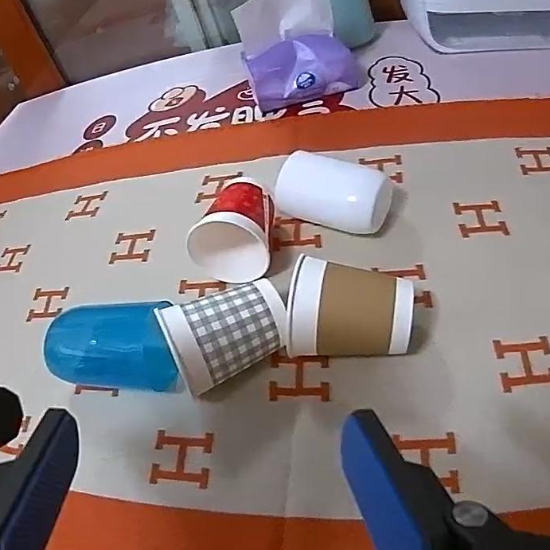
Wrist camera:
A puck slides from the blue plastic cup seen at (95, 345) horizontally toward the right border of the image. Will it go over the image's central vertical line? yes
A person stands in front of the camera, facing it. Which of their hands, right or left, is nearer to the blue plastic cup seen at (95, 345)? right
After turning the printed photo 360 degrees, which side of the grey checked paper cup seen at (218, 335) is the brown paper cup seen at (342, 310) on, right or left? right
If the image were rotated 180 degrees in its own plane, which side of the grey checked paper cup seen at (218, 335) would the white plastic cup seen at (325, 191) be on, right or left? left
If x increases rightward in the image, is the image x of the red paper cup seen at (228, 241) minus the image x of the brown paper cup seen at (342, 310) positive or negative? negative
